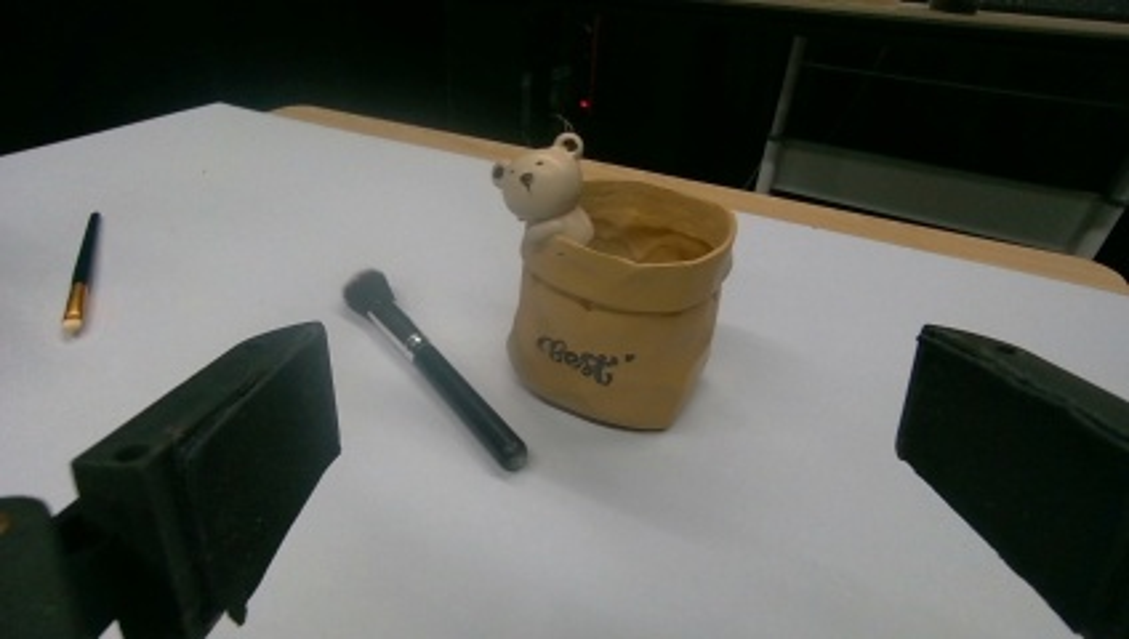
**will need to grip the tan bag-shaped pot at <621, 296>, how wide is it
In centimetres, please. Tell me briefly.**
Close to 7.1 cm.

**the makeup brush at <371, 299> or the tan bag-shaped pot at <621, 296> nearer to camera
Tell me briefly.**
Closer: the tan bag-shaped pot

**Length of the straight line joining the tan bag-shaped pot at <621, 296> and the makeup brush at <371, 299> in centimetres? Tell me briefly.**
Just about 14.4 cm.

